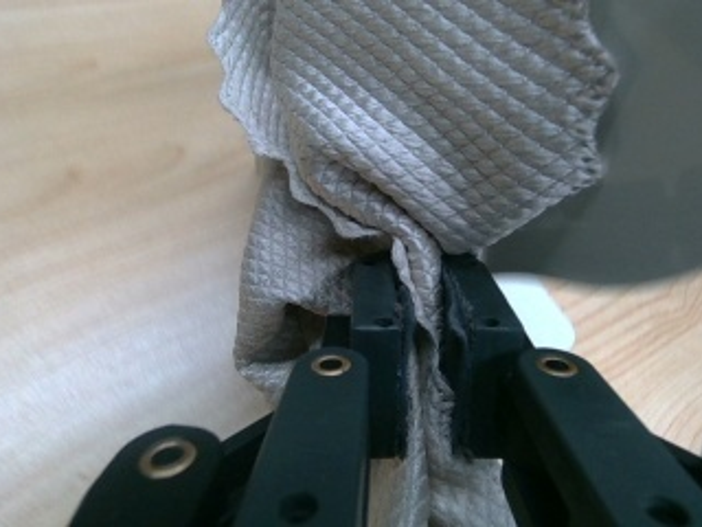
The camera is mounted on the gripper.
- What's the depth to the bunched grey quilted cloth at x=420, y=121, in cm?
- roughly 9.3 cm
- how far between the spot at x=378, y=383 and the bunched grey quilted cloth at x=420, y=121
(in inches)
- roughly 2.0 in
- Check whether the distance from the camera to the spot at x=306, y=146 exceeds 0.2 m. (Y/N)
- N
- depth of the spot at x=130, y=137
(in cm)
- roughly 20.9 cm
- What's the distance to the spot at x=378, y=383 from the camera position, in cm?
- roughly 7.7 cm
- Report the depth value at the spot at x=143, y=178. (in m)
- roughly 0.200 m
